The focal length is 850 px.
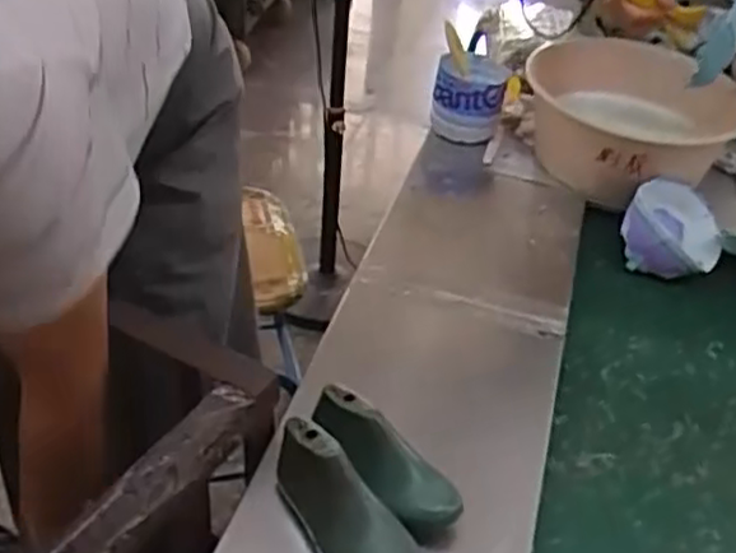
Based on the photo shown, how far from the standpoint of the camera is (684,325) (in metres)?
0.970

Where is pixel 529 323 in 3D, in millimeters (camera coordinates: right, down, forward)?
(175, 50, 915)

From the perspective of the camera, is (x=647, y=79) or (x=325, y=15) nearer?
(x=647, y=79)

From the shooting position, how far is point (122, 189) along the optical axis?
26.42 inches

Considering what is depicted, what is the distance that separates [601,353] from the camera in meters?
0.912

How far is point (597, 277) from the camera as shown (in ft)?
3.395

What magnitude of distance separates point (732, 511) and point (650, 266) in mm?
349

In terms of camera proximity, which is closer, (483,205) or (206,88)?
(206,88)

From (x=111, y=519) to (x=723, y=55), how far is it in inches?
31.39

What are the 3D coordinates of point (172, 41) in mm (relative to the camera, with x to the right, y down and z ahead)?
(-197, -238, 866)

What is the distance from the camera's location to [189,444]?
0.691 m

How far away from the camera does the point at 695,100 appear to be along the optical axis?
113.8 centimetres

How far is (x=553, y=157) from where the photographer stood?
1.152 metres

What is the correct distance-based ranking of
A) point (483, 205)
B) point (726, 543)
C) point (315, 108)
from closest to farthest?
point (726, 543) < point (483, 205) < point (315, 108)

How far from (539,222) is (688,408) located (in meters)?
0.317

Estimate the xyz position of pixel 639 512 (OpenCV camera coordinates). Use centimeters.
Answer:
(24.5, 21.3, 76.0)

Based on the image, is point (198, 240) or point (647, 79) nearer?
point (198, 240)

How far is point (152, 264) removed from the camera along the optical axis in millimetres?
991

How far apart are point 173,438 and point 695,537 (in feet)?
1.511

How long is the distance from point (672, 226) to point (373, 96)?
1.938 m

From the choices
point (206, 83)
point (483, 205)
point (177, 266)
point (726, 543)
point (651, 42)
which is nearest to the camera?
point (726, 543)

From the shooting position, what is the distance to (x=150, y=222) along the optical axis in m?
0.971

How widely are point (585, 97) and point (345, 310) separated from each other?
1.645 feet
